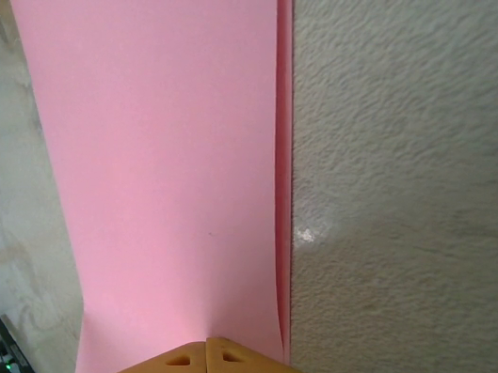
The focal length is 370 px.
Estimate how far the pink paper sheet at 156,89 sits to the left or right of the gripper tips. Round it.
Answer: From here, 0.01 metres left.
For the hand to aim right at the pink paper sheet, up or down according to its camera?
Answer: The answer is up.
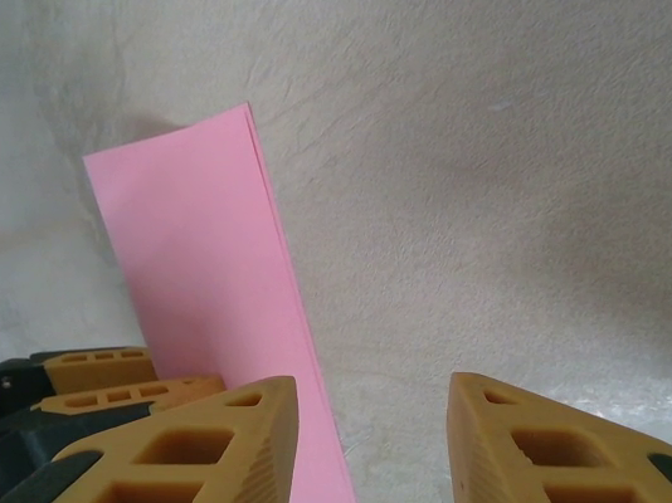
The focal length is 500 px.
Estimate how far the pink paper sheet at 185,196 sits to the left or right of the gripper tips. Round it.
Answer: From here, 0.08 metres left.
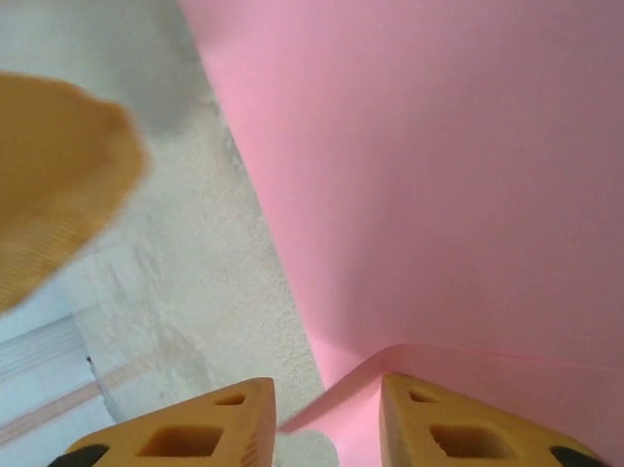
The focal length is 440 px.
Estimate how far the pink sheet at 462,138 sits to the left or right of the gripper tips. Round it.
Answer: From here, 0.02 metres right.
